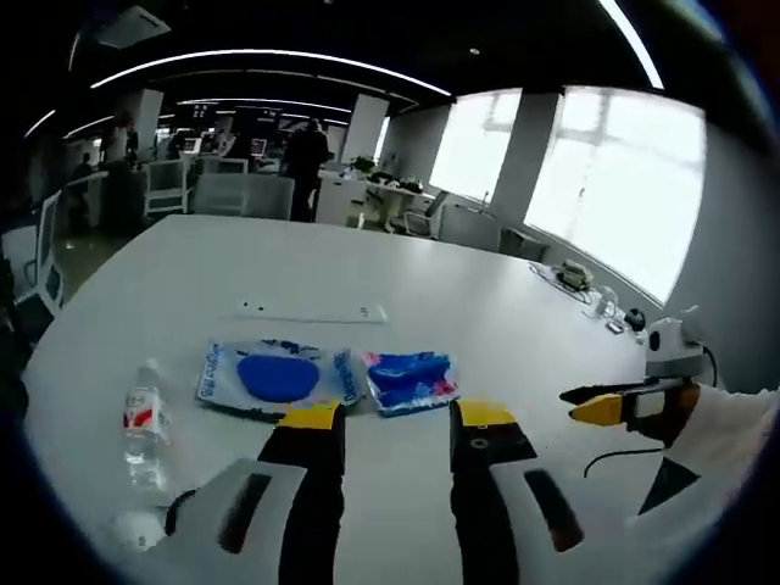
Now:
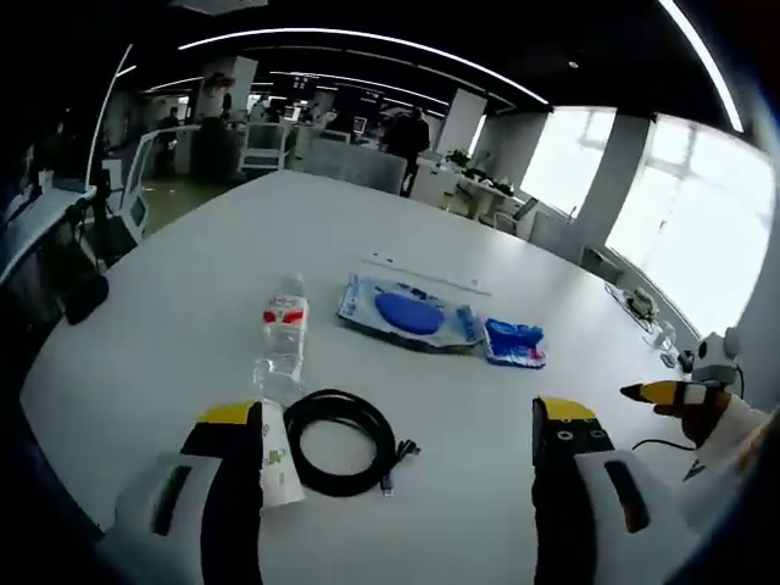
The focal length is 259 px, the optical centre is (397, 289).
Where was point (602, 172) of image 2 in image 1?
[512, 153]
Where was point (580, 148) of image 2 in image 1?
[486, 133]
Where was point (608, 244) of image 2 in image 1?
[527, 221]
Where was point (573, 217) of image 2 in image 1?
[487, 202]
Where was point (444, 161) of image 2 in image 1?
[348, 170]
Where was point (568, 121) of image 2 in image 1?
[472, 108]
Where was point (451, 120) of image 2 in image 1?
[354, 126]
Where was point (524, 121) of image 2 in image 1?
[428, 116]
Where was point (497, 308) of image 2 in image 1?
[394, 338]
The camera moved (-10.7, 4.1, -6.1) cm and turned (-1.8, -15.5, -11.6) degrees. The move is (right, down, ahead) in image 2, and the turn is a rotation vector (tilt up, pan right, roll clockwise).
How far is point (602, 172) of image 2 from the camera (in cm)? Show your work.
In image 1: (512, 153)
Lens distortion: too large to triangulate
Depth by eye ≈ 210.4 cm
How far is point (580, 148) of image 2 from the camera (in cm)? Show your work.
In image 1: (486, 133)
Lens distortion: too large to triangulate
Depth by eye ≈ 253.1 cm
